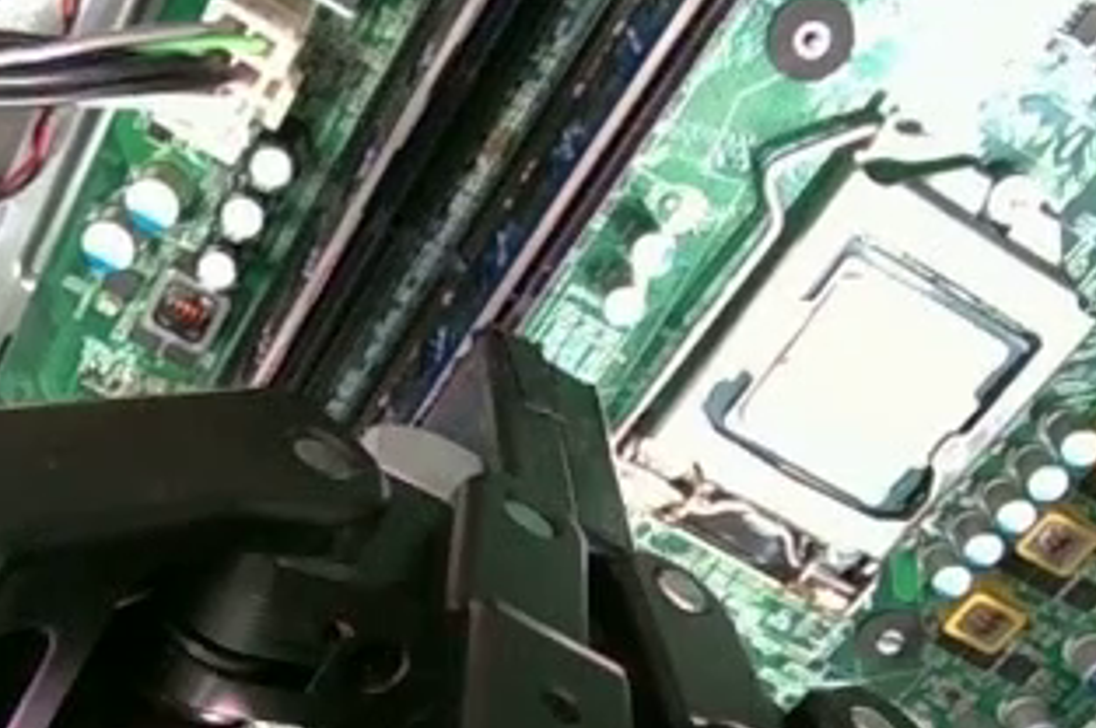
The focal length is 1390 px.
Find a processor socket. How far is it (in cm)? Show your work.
Pixel: (884, 334)
Endpoints: (775, 531), (952, 205)
Span in pixels = √((952 − 775)² + (531 − 205)²) = 371 px
Actual span ≈ 5.9 cm
Depth = focal length × actual span / span in pixels = 1390 × 5.9 / 371 = 22.1 cm
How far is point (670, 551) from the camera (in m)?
0.236
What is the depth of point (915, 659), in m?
0.246
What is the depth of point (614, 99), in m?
0.190
